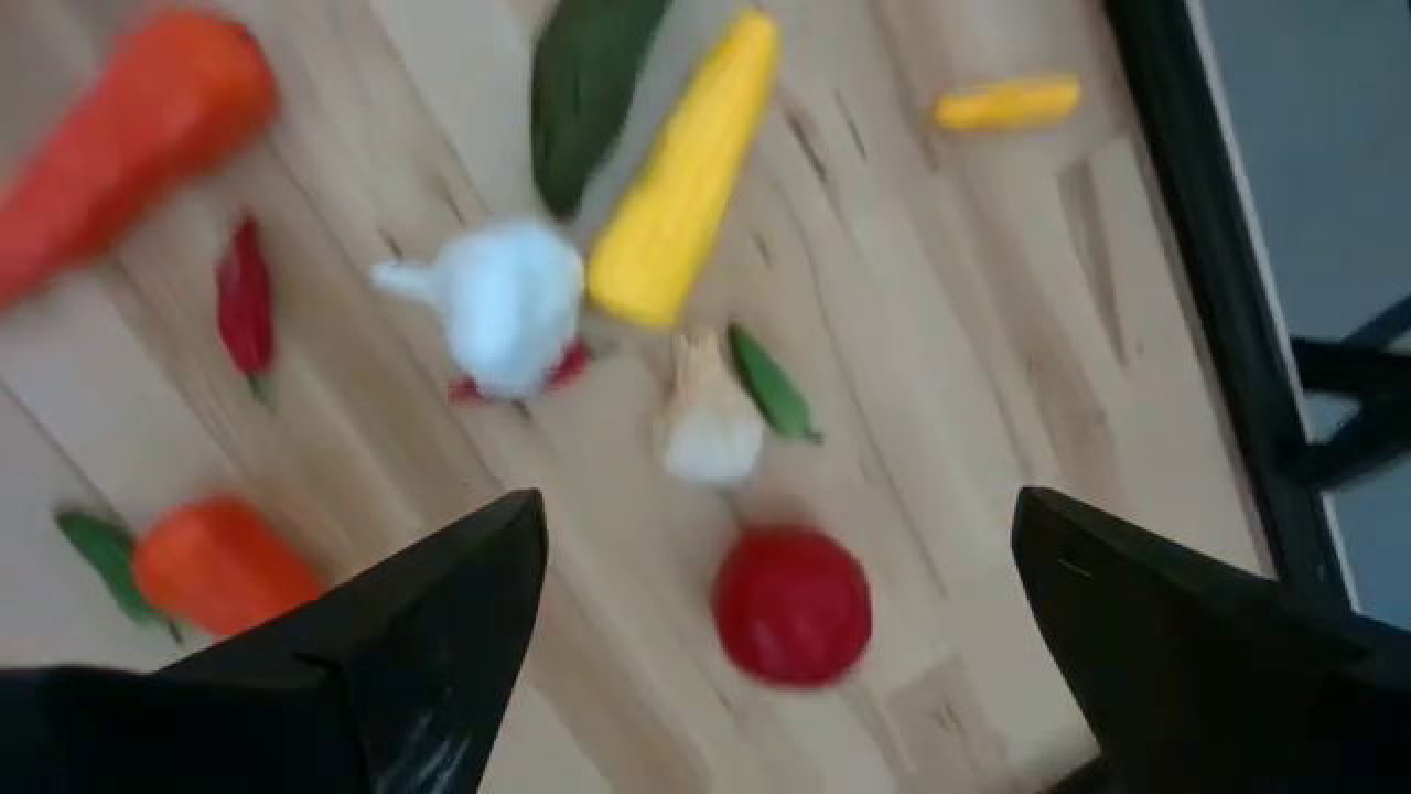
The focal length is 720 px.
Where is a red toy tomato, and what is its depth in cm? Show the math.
Location: (790, 581)
Edges: (713, 606), (869, 606)
Span in pixels = 869 − 713 = 156 px
Physical span ≈ 6.2 cm
Distance from the camera = focal length × physical span ÷ span in pixels = 720 × 6.2 ÷ 156 = 28.6 cm
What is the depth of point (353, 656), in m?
0.060
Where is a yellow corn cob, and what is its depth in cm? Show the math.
Location: (653, 245)
Edges: (656, 147), (733, 186)
Span in pixels = √((733 − 656)² + (186 − 147)²) = 86 px
Physical span ≈ 3.0 cm
Distance from the camera = focal length × physical span ÷ span in pixels = 720 × 3.0 ÷ 86 = 25.1 cm
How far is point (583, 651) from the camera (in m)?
0.315
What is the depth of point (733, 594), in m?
0.284
